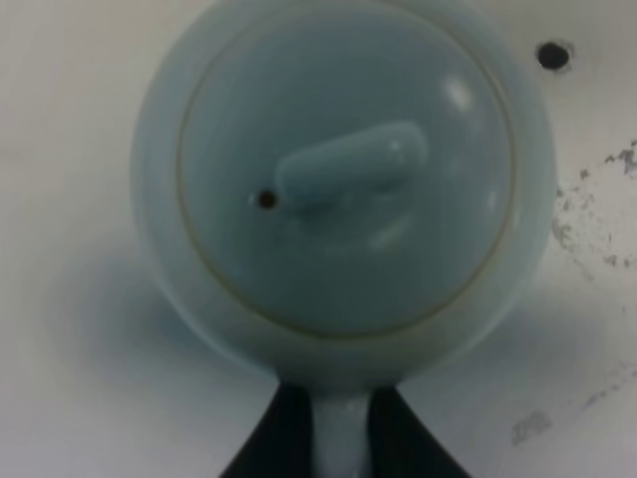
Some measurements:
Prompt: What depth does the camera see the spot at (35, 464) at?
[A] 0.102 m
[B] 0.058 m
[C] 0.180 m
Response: C

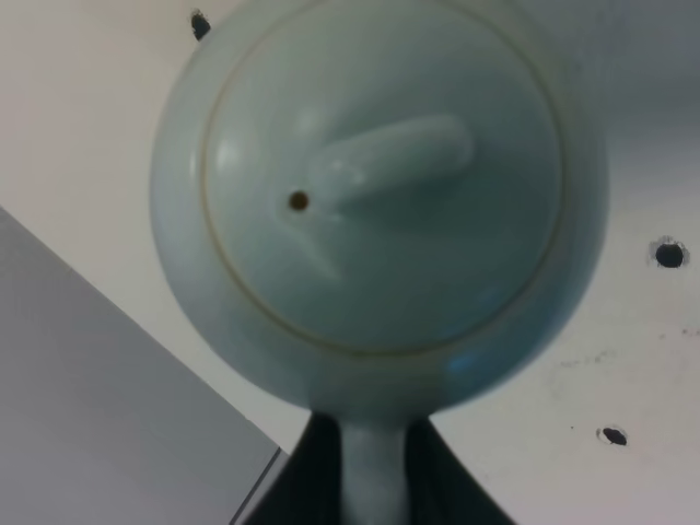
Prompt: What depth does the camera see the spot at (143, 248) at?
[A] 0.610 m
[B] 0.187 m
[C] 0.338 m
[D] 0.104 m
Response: C

